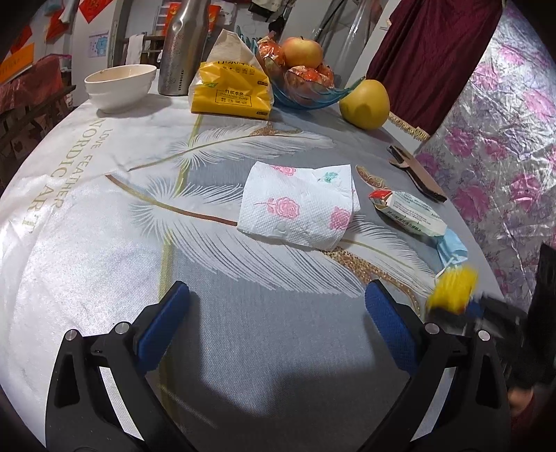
Tell me how far into the scene the crumpled blue face mask at (451, 248) sits, measured from the camera. A rough figure will do.
That's 0.21 m.

Please report the distance between the lens and the white bowl at (120, 83). A rough figure will do.
0.17 m or so.

Which of the yellow fruit at (365, 104) and the rose-printed paper towel at (299, 205) is the camera farther from?
I think the yellow fruit.

Would you say the small medicine box at (410, 211) lies more than 0.09 m from where the camera is? Answer yes or no.
Yes

Is pixel (263, 325) nearer the camera than the yellow tissue pack at (231, 86), or is it the reverse?
Should be pixel (263, 325).

Find the depth of the blue fruit dish at (306, 83). A rough figure will do.
Approximately 0.32 m.

Determine whether pixel (209, 130) is positioned farther from the camera than pixel (405, 265). Answer yes or no.
Yes

